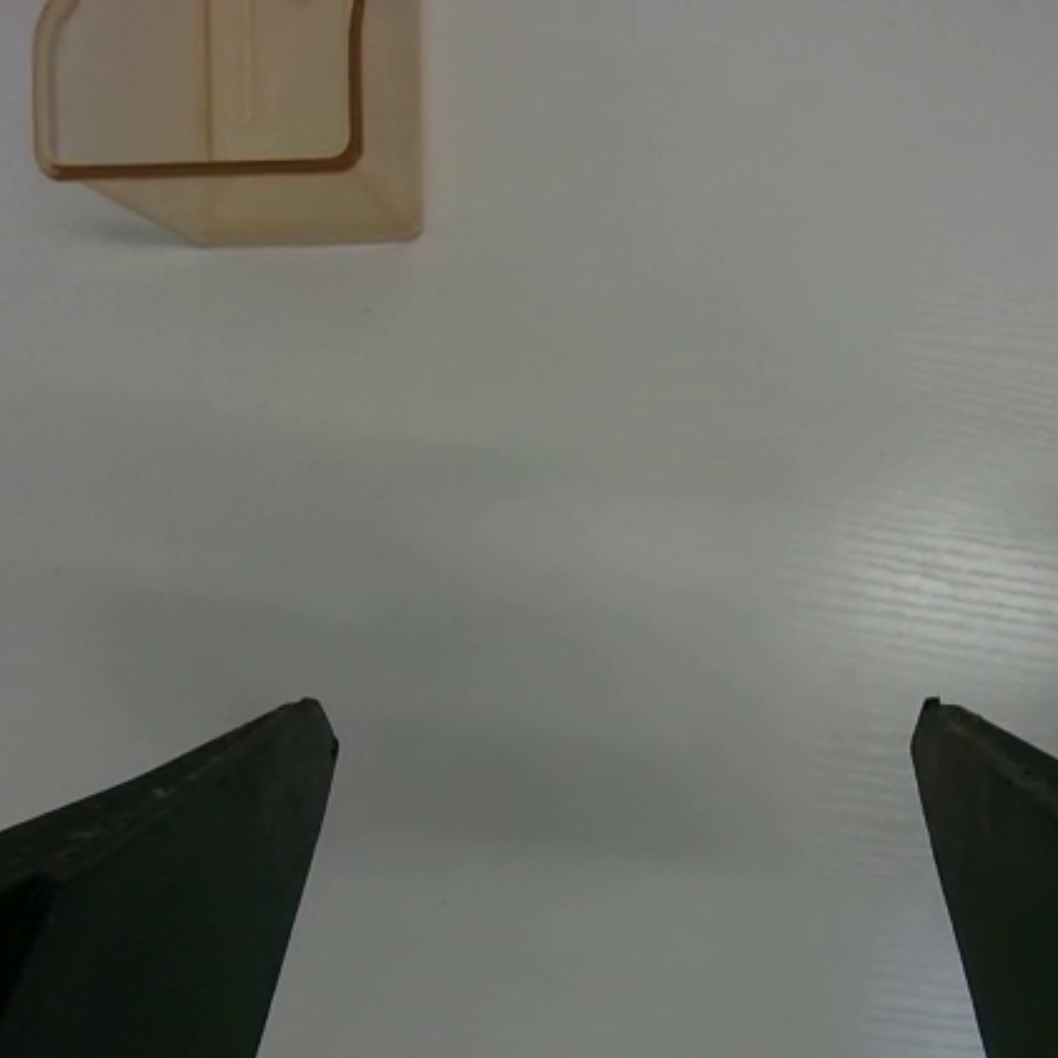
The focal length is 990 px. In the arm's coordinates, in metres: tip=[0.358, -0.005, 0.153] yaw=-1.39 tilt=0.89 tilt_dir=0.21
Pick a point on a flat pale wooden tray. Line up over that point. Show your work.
Flat pale wooden tray: pixel (226, 121)
Where the gripper would land: (658, 675)
Error right in the picture ≈ -0.127 m
Error up in the picture ≈ 0.168 m
Picture right, in the arm's axes = (cos(yaw), sin(yaw)) = (cos(-1.39), sin(-1.39)) = (0.180, -0.984)
Picture up, in the arm's axes = (-sin(yaw), cos(yaw)) = (0.984, 0.180)
Move = error right * picture right + error up * picture up = -0.127 * (0.180, -0.984) + 0.168 * (0.984, 0.180) = (0.142, 0.155) m
Goal = tip + move = (0.358, -0.005) + (0.142, 0.155) = (0.500, 0.150) m
Distance to move = sqrt(0.142^2 + 0.155^2) = 0.210 m
Lined up to begin with (within 0.02 m)? 0.210 >= 0.02, so no
